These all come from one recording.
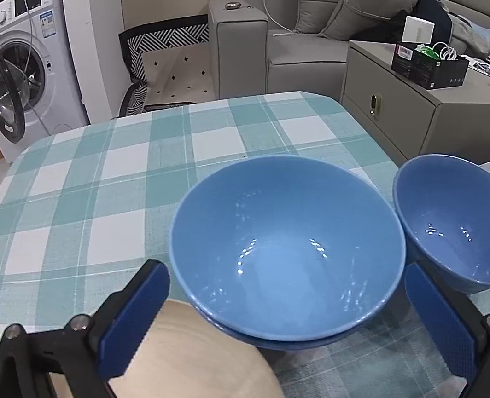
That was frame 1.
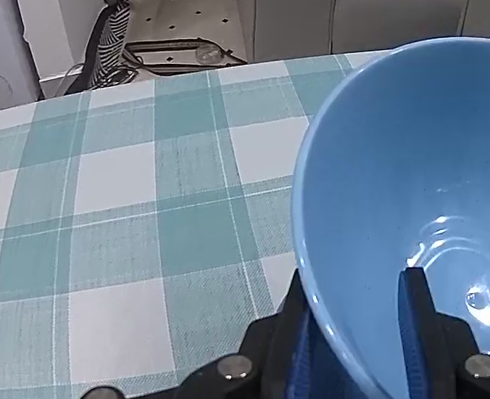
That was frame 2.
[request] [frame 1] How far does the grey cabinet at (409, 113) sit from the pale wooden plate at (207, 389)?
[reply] 25.8 in
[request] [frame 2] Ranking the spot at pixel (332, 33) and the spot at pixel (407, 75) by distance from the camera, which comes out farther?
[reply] the spot at pixel (332, 33)
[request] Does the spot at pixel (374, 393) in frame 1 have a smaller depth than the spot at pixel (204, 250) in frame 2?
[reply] yes
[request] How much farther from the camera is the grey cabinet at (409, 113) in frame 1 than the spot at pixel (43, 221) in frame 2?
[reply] 7.2 in
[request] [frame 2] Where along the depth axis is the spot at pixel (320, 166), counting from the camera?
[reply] 5.2 in
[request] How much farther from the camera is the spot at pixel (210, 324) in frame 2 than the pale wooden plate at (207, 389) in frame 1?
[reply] 4.2 in
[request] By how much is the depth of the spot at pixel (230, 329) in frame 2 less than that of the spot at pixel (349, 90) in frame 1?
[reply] 20.9 in
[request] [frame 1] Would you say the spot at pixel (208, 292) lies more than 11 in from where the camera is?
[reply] no
